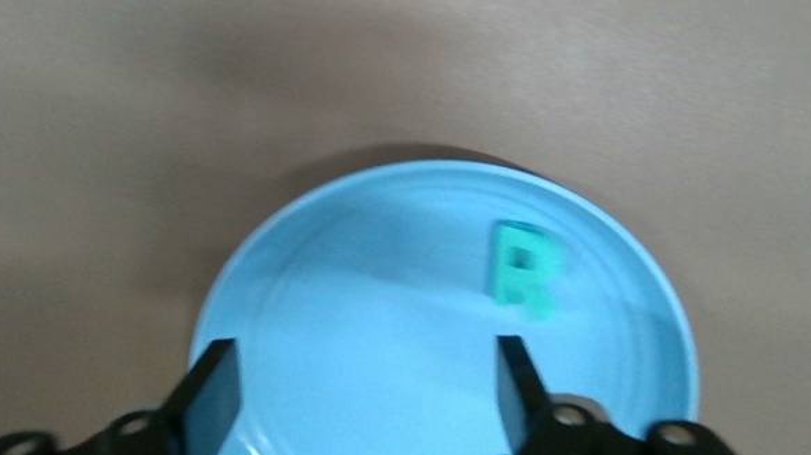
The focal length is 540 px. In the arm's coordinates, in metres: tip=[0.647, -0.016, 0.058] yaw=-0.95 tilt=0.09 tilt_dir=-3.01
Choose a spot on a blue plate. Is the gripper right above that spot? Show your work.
Blue plate: at (316, 280)
Where the gripper would land: (381, 275)
Offset right in the picture ≈ -0.027 m
Offset up in the picture ≈ -0.003 m
Picture right, in the arm's axes = (cos(yaw), sin(yaw)) = (cos(-0.95), sin(-0.95)) = (0.582, -0.813)
Picture up, in the arm's axes = (-sin(yaw), cos(yaw)) = (0.813, 0.582)
Move = offset right * picture right + offset up * picture up = -0.027 * (0.582, -0.813) + (-0.003) * (0.813, 0.582) = (-0.018, 0.020) m
New position = tip + move = (0.647, -0.016) + (-0.018, 0.020) = (0.629, 0.004) m
Length of the move = sqrt((-0.018)^2 + 0.020^2) = 0.027 m
Lined up (within 0.02 m)? 0.027 >= 0.02, so no
